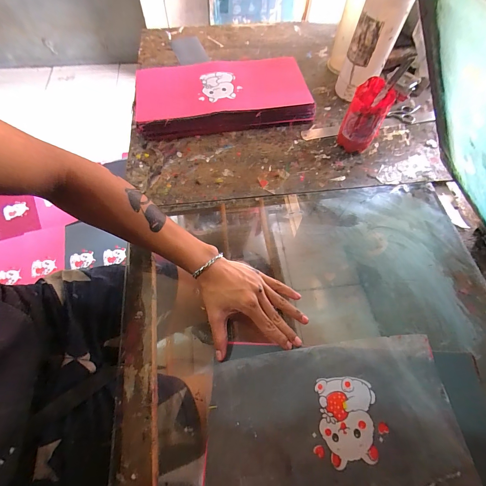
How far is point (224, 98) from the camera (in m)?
0.555
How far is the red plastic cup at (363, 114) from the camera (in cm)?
51.6
